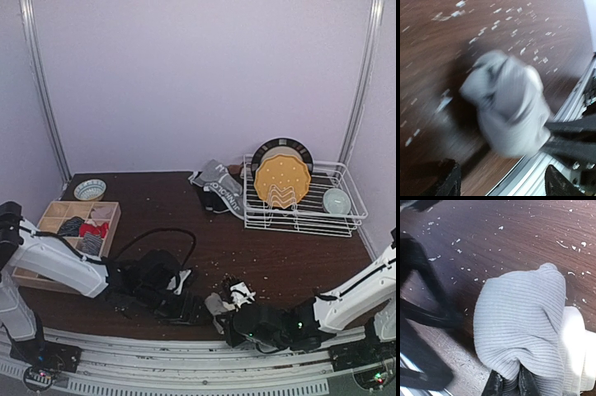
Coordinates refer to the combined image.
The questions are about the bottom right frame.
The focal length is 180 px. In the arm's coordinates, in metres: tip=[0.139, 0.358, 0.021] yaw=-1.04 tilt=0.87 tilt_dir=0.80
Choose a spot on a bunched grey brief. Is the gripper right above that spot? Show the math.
Bunched grey brief: at (519, 331)
Going straight down, the gripper lands at: (511, 372)
Gap right in the image ≈ 0.010 m
Gap up in the image ≈ 0.023 m
Image right, in the arm's axes = (cos(yaw), sin(yaw)) = (cos(-1.04), sin(-1.04)) = (0.506, -0.862)
Image up, in the arm's axes = (-sin(yaw), cos(yaw)) = (0.862, 0.506)
Move = gap right × image right + gap up × image up = 0.010 × (0.506, -0.862) + 0.023 × (0.862, 0.506) = (0.025, 0.003) m
Target = tip + move = (0.139, 0.358) + (0.025, 0.003) = (0.164, 0.361) m
Distance to move = √(0.025² + 0.003²) = 0.025 m
Lined up (within 0.02 m)? 0.025 ≥ 0.02, so no
